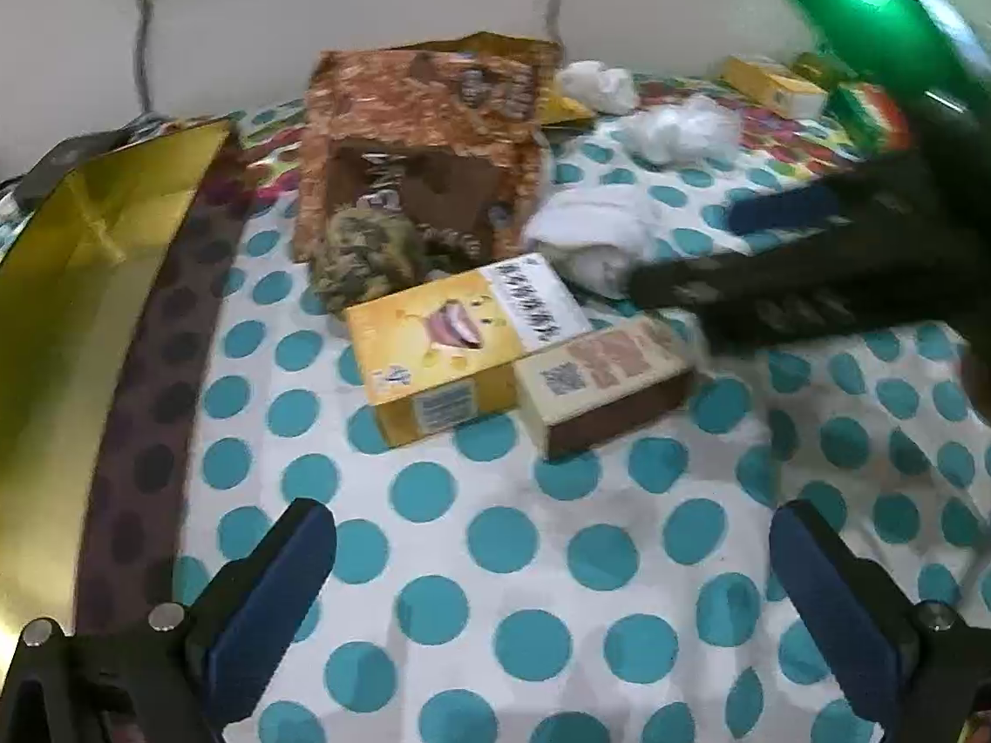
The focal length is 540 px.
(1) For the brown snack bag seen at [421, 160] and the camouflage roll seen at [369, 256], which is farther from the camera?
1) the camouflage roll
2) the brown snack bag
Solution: 2)
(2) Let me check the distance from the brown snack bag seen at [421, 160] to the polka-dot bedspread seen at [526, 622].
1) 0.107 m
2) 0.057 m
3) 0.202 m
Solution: 3)
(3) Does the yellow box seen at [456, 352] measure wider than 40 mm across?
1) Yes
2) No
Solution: 1)
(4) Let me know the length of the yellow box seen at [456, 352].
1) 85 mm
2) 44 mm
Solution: 1)
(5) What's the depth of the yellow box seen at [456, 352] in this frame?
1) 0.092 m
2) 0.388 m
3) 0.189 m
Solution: 3)
